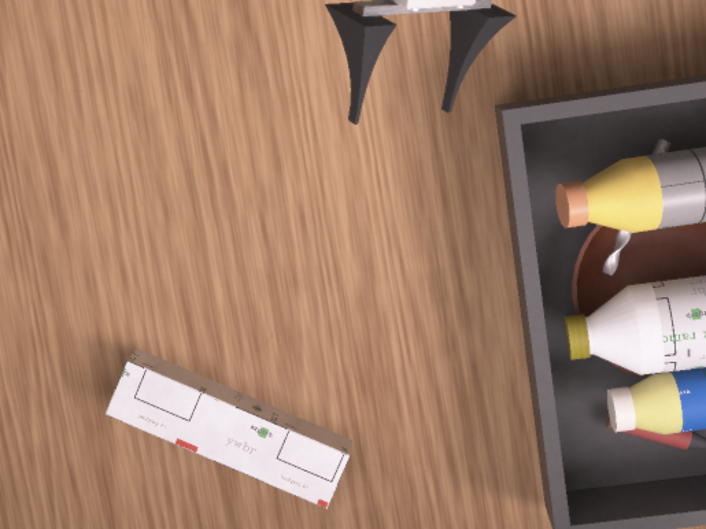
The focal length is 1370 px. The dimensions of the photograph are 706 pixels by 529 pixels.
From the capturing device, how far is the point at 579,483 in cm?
101.7

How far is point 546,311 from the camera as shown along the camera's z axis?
3.273 feet

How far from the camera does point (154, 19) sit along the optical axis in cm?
97.6

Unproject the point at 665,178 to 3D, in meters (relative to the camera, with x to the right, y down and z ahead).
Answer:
(0.204, -0.056, 0.898)

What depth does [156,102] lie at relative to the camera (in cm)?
98.5

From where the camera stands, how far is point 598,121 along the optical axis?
3.196 ft

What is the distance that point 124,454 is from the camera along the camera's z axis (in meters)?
1.029

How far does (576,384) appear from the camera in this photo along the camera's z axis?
3.299 feet

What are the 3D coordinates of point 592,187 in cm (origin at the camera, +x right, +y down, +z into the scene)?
(15.8, -5.1, 90.5)

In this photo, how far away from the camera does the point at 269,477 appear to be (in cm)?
98.6

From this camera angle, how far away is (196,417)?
98.0 centimetres

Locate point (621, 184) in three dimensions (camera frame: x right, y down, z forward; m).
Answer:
(0.175, -0.052, 0.899)
